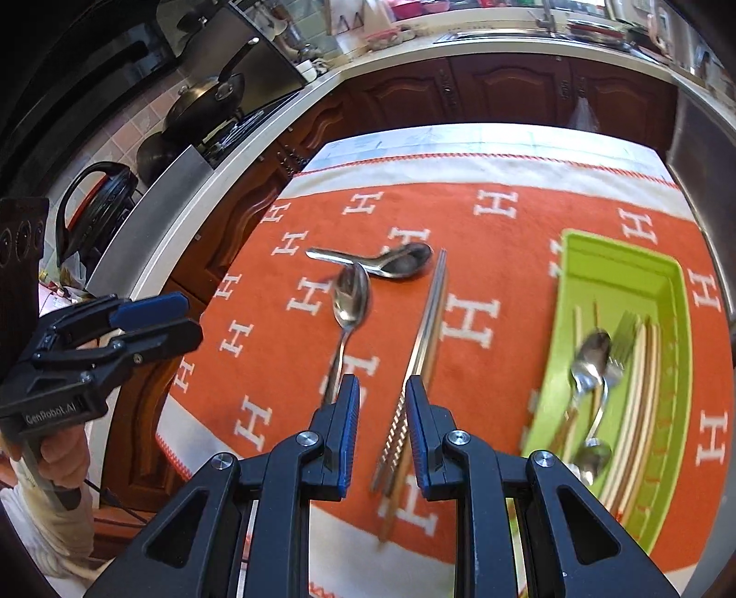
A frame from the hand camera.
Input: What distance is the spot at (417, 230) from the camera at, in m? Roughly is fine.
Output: The camera is 0.30m from the spot at (417, 230).
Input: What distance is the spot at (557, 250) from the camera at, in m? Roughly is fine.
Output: The camera is 0.23m from the spot at (557, 250).
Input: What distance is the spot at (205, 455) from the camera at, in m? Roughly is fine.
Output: The camera is 0.25m from the spot at (205, 455).
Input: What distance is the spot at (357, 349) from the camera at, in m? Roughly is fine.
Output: The camera is 0.25m from the spot at (357, 349).
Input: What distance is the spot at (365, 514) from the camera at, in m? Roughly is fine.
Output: The camera is 0.18m from the spot at (365, 514).
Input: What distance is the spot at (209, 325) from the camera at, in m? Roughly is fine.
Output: The camera is 0.36m from the spot at (209, 325).
